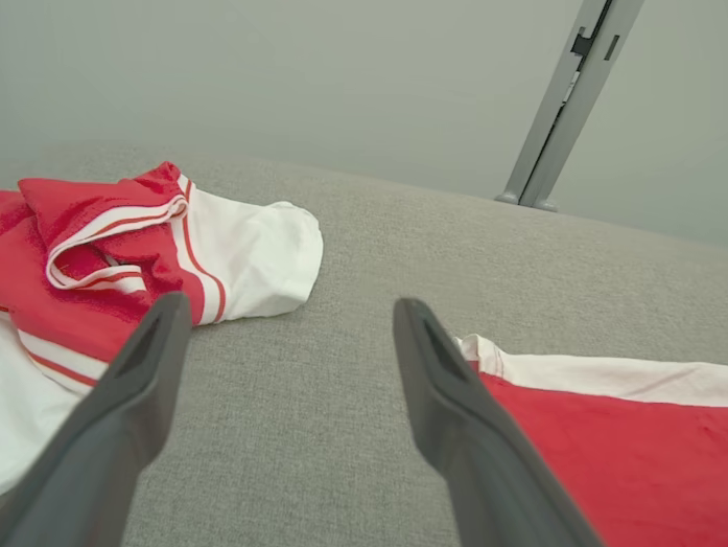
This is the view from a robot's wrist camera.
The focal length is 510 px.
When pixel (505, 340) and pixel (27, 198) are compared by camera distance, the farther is pixel (505, 340).
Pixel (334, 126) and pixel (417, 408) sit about 79.4 centimeters from each other.
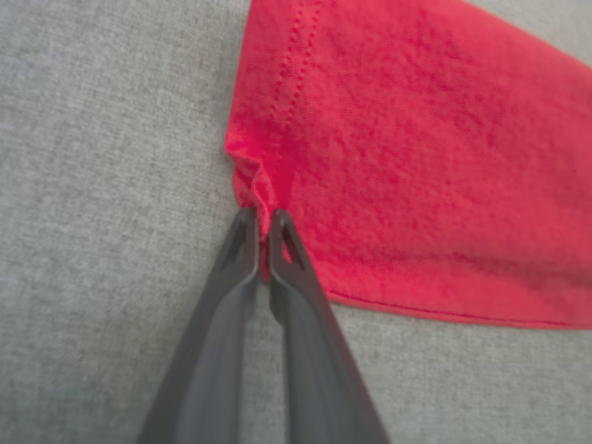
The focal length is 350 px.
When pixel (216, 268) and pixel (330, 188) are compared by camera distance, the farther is pixel (330, 188).
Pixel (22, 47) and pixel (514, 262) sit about 17.0 centimeters from each other.
